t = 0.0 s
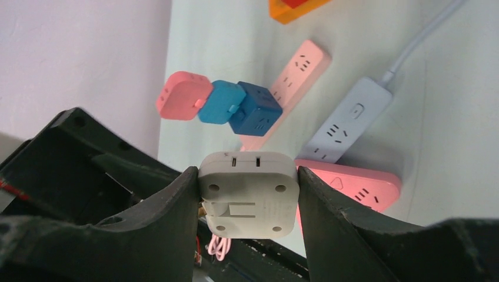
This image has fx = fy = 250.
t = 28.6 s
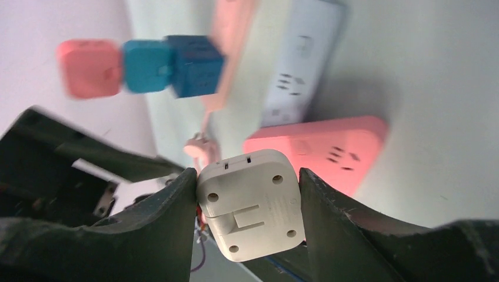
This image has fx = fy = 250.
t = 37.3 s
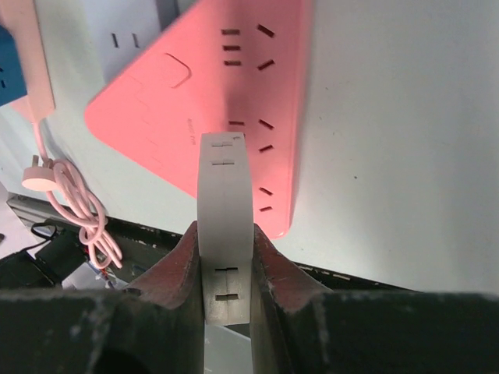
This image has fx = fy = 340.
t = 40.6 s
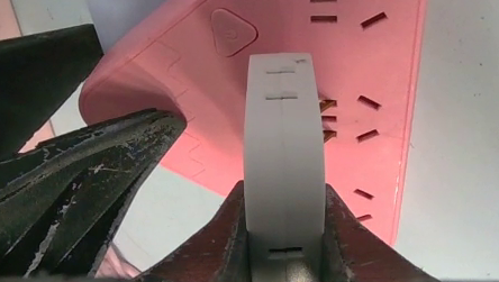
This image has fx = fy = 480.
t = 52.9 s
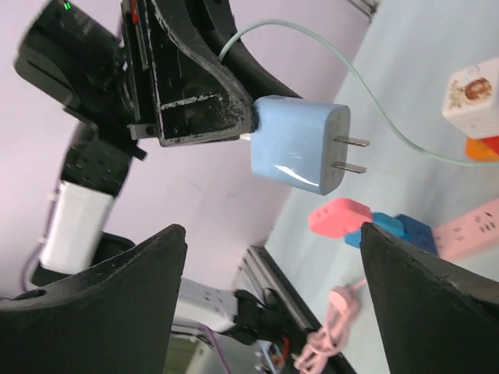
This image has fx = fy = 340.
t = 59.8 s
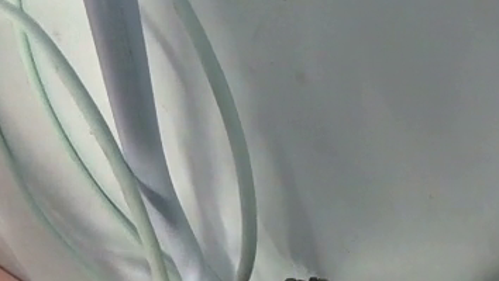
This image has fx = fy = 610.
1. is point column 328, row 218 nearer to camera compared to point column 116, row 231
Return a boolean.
True
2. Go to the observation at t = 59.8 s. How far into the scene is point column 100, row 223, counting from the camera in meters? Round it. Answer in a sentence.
From the look of it, point column 100, row 223 is 0.20 metres from the camera.
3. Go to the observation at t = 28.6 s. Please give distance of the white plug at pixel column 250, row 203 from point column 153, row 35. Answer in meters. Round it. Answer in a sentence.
The Euclidean distance from the white plug at pixel column 250, row 203 to point column 153, row 35 measures 0.57 metres.
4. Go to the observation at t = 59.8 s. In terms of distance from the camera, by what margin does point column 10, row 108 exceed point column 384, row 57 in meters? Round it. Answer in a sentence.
With point column 384, row 57 set to zero depth, point column 10, row 108 sits at 0.08 metres.
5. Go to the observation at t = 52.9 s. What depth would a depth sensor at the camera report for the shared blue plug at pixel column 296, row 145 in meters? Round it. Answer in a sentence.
The shared blue plug at pixel column 296, row 145 is at a depth of 0.15 metres.
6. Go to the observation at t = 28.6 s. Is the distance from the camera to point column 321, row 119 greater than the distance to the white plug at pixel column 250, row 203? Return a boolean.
True
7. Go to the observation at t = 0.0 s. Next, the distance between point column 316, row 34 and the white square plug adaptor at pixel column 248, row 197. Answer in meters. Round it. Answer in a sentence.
The segment joining point column 316, row 34 and the white square plug adaptor at pixel column 248, row 197 has a length of 0.32 metres.
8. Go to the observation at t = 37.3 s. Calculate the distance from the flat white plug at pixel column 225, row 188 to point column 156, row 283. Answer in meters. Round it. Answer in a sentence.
The actual distance between the flat white plug at pixel column 225, row 188 and point column 156, row 283 is close to 0.04 metres.
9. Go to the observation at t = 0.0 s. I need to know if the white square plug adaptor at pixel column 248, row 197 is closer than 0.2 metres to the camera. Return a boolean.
True
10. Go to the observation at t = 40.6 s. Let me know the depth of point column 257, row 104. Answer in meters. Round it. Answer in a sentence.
Measured from the camera, point column 257, row 104 is 0.11 metres away.
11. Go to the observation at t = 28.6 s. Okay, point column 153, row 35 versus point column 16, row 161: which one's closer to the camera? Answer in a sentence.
Checking point column 153, row 35 against point column 16, row 161, the one with less depth is point column 16, row 161.
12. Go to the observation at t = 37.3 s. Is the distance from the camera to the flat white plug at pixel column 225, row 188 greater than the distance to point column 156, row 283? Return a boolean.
True
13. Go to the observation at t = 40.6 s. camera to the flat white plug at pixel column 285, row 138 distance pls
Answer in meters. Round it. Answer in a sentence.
Looking through the camera, the flat white plug at pixel column 285, row 138 is about 0.11 metres away.
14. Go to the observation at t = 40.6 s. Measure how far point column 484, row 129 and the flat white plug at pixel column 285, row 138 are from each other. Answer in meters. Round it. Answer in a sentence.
The distance from point column 484, row 129 to the flat white plug at pixel column 285, row 138 is 0.10 metres.
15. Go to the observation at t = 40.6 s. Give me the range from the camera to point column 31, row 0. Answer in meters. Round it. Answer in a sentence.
From the look of it, point column 31, row 0 is 0.26 metres from the camera.
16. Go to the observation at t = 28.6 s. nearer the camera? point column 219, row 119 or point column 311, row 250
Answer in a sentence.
Between point column 219, row 119 and point column 311, row 250, the one closer to the camera is point column 311, row 250.
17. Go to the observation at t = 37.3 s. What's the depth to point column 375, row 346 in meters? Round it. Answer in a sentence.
The z-distance from the camera to point column 375, row 346 is 0.03 metres.
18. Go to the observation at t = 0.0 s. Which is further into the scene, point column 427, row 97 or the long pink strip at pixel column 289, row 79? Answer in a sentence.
When point column 427, row 97 and the long pink strip at pixel column 289, row 79 are compared by camera distance, the farther is the long pink strip at pixel column 289, row 79.
